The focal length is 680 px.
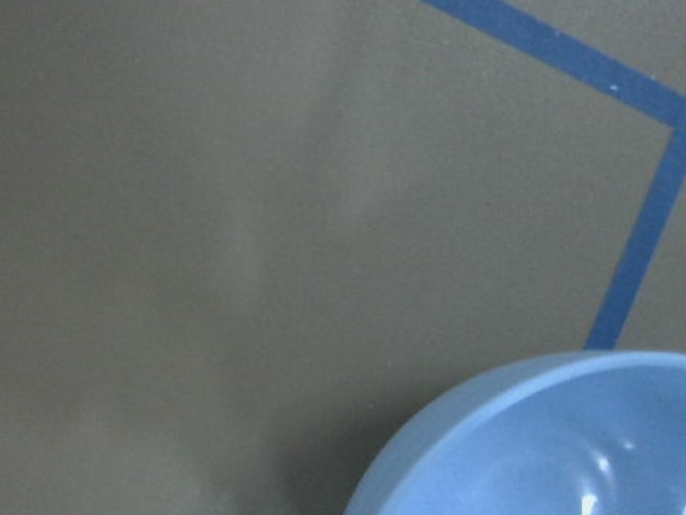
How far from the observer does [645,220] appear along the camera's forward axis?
0.21m

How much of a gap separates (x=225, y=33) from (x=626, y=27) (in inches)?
4.59

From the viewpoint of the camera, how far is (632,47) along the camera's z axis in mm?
207

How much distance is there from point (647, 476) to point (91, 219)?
0.566 ft

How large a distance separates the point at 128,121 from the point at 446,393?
11.4 centimetres

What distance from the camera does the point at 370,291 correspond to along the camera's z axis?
19.2 cm

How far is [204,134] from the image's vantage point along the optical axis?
177 mm

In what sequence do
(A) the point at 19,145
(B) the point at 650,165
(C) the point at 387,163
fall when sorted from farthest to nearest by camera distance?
(B) the point at 650,165, (C) the point at 387,163, (A) the point at 19,145

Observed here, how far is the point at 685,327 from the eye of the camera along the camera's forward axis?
0.722ft

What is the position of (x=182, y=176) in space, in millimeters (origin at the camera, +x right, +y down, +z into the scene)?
(-42, -21, 176)

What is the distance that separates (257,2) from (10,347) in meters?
0.11

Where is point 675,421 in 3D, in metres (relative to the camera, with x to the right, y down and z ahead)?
(0.091, 0.045, 0.193)

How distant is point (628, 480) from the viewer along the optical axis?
0.20 meters

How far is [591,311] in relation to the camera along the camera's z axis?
0.691 feet

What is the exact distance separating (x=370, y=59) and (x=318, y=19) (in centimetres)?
1.7

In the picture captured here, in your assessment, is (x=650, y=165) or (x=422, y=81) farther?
(x=650, y=165)

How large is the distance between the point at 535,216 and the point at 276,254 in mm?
77

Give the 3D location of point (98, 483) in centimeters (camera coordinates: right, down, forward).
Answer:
(-6.6, 6.1, 17.7)

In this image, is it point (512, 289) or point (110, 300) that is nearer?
point (110, 300)

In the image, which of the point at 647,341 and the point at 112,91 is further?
the point at 647,341

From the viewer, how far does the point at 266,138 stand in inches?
7.13

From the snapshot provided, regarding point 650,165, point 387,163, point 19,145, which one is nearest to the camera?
point 19,145

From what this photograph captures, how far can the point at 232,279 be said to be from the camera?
0.18m
